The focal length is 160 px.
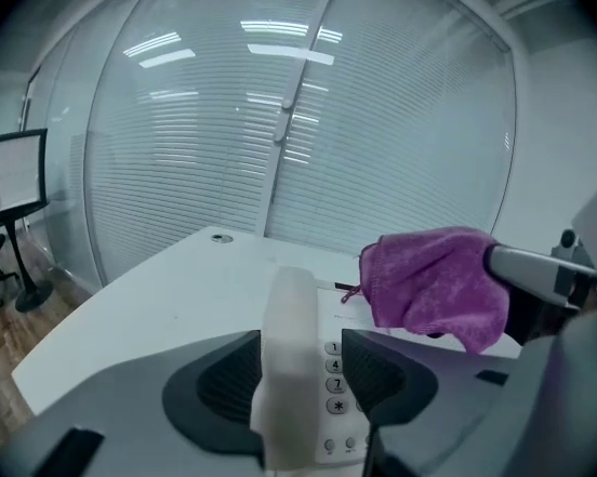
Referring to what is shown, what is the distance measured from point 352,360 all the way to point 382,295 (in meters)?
0.08

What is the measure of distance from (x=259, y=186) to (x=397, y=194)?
0.49 metres

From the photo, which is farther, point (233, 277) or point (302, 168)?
point (302, 168)

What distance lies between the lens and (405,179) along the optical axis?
1.713 feet

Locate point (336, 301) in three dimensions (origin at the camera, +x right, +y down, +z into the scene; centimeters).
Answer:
(5.1, 8.3, 20.5)

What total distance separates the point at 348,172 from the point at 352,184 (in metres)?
0.04

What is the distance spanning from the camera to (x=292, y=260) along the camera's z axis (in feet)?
1.47

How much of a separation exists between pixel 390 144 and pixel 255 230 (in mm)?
563

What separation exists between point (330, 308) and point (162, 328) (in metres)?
0.22

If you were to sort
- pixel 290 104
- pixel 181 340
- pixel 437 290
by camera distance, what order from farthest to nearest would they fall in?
1. pixel 290 104
2. pixel 181 340
3. pixel 437 290

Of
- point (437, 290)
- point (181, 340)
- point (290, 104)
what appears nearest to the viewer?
point (437, 290)

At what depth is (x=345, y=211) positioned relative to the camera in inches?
22.35

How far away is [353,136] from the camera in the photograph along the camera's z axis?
1.596 feet

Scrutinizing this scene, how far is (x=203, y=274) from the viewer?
0.29m

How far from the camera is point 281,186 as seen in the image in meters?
0.54

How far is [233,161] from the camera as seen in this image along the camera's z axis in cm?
50.6

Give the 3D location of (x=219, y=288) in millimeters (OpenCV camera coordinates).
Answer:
(-141, 87, 267)

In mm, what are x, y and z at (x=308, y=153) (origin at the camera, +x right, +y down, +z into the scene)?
(32, -280, 508)

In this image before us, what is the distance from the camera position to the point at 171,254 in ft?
1.06

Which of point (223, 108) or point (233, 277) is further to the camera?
point (223, 108)

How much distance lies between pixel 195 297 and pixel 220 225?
0.39m

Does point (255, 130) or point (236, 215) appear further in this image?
point (236, 215)

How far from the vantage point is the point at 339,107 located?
17.97 inches
